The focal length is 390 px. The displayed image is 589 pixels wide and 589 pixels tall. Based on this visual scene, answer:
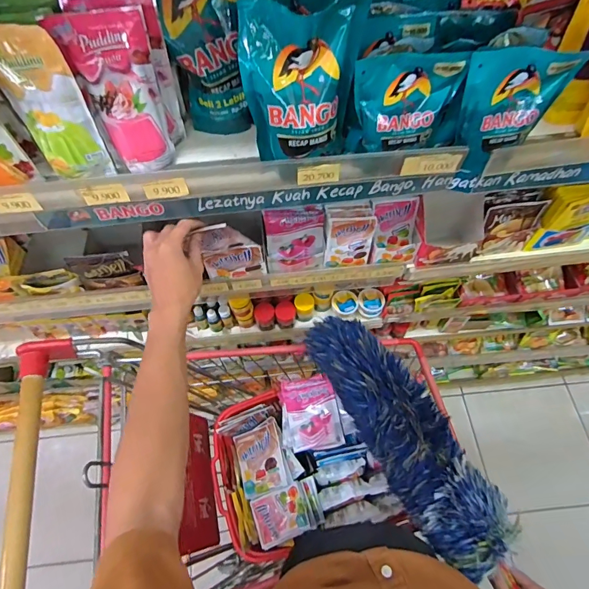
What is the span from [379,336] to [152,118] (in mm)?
767

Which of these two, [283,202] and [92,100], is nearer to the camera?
[92,100]

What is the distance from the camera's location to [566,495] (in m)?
1.405

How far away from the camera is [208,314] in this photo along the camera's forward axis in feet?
2.737

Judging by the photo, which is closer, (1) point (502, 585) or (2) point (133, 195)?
(2) point (133, 195)

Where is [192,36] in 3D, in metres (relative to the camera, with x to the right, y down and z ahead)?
(-0.113, -0.285, 0.431)

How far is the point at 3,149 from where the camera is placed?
1.442 ft

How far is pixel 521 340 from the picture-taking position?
1.152 m

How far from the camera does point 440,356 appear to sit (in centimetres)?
114.7

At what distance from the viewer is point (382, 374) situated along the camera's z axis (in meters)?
0.600

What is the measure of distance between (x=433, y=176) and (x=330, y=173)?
0.140 metres

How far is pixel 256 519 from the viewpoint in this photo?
722 mm

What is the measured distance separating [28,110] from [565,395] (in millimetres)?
1796

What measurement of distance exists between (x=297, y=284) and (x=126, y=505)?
431 millimetres

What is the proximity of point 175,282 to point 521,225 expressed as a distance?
0.571 metres

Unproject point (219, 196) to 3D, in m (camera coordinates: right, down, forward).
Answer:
(-0.095, -0.125, 0.495)

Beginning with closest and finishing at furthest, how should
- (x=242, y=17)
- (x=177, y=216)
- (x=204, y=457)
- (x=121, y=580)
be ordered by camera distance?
(x=121, y=580) < (x=242, y=17) < (x=177, y=216) < (x=204, y=457)

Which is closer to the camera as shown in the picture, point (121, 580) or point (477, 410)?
point (121, 580)

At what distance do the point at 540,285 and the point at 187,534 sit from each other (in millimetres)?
894

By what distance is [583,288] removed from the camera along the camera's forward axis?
880 mm

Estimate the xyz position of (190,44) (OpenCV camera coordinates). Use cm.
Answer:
(-11.6, -27.8, 43.4)

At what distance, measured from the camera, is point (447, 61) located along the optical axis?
388 millimetres

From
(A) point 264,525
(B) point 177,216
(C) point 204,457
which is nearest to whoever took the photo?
(B) point 177,216
